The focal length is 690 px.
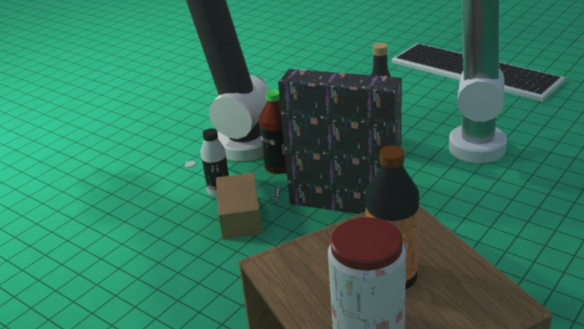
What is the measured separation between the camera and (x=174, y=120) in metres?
1.727

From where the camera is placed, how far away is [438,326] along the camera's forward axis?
0.856 metres

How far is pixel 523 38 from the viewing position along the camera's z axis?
6.533 feet

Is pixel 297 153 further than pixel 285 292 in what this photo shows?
Yes

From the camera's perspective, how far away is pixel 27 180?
5.058 ft

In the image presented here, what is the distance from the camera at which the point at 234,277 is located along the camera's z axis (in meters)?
1.212

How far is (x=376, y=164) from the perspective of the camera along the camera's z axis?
1.263m

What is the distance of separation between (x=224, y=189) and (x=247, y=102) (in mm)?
226

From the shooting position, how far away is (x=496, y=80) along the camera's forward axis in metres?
1.382

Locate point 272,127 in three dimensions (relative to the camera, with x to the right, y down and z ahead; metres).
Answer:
(-0.040, -0.075, 1.422)

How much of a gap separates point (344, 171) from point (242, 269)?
14.72 inches

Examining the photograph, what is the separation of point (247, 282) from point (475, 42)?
0.675 metres

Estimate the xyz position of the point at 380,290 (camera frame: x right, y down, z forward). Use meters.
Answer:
(0.098, 0.140, 0.770)

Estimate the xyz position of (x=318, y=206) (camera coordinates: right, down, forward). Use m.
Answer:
(0.053, 0.082, 1.362)

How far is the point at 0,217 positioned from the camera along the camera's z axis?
1425 mm

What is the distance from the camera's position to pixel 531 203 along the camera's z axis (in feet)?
4.350

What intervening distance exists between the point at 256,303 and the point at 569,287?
1.684 ft

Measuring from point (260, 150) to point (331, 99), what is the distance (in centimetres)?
34.7

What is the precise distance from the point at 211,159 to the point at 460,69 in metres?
0.778
